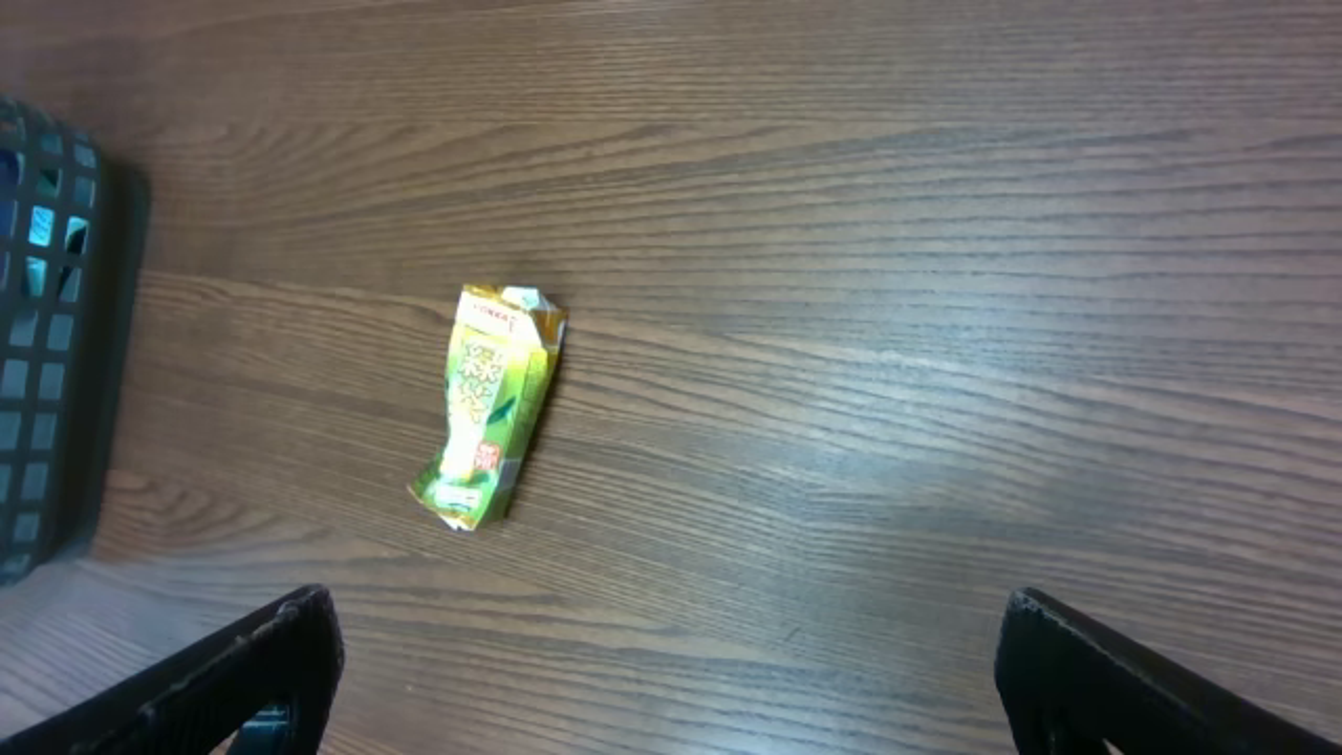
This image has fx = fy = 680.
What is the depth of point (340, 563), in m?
0.454
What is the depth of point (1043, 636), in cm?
8.4
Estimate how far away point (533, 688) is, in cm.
39.6
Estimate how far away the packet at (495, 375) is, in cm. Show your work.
True size ≈ 13.9 cm
Edges: (455, 526), (520, 287)
Size in the image = √((520 - 455)² + (526 - 287)²) = 248 px
Distance from the camera = focal length · true size / size in the image = 680 · 13.9 / 248 = 38.1 cm
